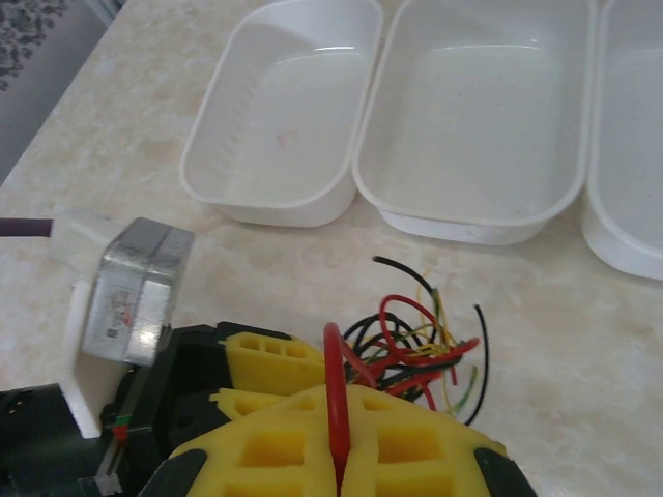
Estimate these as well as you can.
Measured from the camera, the spot at pixel [56, 96] is 62.1 cm away.
Between the spot at pixel [143, 265] and the spot at pixel [104, 178], the nearer to the camera turns out to be the spot at pixel [143, 265].
Comparing the spot at pixel [249, 17] with the spot at pixel [380, 99], the object at greater depth is the spot at pixel [249, 17].
The estimated depth of the spot at pixel [543, 282] from the camera is 31.0 cm.
The camera sees the spot at pixel [4, 113] at a depth of 56.5 cm.
